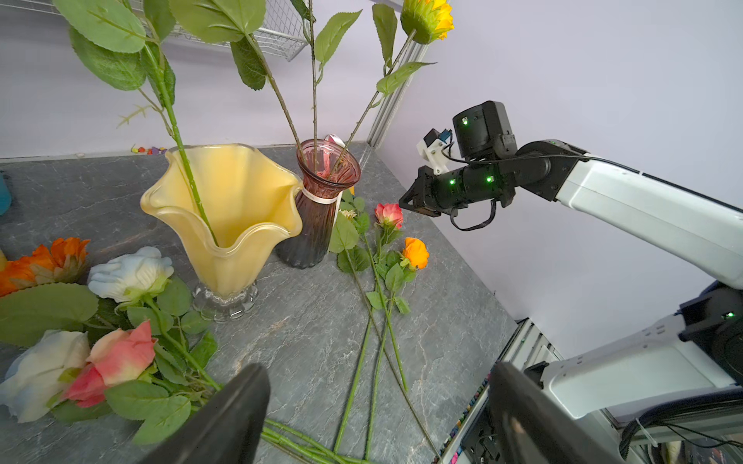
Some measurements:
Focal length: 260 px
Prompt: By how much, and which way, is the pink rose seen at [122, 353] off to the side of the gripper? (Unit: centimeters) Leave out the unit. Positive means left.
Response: 27.2

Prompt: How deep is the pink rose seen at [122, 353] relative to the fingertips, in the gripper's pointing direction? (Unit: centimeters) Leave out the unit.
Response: 13.2

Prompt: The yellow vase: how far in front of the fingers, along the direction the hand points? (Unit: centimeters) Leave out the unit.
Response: 25.4

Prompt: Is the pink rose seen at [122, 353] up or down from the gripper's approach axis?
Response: down

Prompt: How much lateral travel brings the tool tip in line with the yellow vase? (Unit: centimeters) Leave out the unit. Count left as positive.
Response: 15.9

